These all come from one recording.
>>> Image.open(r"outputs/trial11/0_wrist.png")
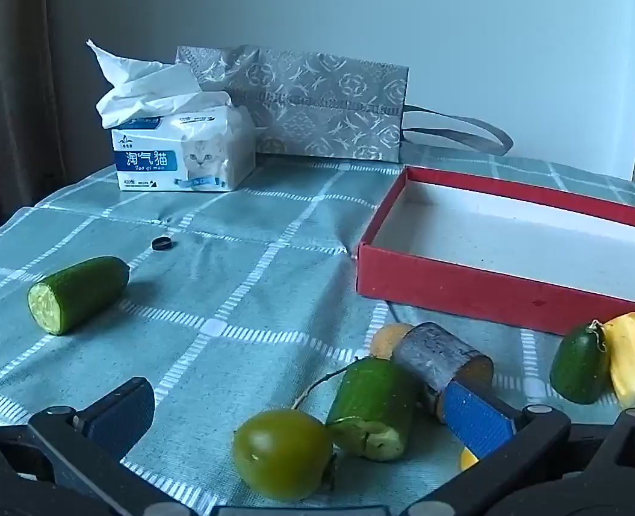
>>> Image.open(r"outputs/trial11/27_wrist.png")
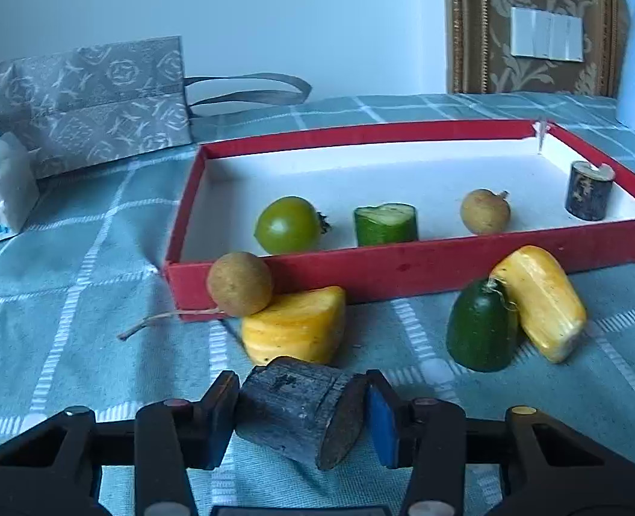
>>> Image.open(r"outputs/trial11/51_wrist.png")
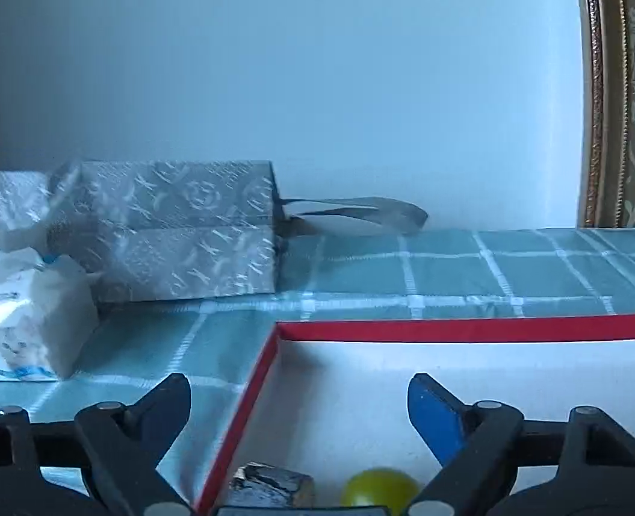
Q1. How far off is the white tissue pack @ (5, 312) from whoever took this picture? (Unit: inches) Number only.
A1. 10.3

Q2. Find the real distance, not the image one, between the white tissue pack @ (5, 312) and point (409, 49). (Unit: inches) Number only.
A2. 23.1

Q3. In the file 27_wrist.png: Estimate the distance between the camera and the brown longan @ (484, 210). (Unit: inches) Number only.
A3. 10.0

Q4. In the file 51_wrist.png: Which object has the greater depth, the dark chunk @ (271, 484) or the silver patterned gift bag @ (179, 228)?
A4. silver patterned gift bag

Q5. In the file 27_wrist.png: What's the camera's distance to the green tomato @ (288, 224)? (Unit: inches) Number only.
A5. 9.2

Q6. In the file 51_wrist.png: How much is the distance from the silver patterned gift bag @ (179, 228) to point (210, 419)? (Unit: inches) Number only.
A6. 7.5

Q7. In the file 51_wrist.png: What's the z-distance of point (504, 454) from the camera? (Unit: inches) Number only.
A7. 3.0

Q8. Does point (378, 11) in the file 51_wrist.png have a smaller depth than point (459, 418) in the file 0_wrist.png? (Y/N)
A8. N

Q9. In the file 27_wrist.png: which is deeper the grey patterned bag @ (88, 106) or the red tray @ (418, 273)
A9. grey patterned bag

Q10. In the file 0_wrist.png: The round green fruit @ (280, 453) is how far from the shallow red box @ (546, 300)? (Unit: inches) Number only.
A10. 6.7

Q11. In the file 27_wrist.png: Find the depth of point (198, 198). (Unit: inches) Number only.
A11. 11.8

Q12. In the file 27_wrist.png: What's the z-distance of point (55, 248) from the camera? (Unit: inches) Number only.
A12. 11.2

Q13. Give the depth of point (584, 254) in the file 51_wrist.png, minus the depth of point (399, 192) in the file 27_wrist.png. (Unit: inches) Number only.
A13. 4.7

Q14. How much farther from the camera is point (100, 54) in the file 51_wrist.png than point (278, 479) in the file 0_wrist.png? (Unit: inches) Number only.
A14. 18.4

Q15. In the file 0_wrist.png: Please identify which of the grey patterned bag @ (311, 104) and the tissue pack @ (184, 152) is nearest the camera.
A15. tissue pack

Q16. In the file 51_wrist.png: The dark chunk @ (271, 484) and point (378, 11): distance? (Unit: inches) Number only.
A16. 23.9

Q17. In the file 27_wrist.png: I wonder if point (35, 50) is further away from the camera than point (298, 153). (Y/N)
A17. Y

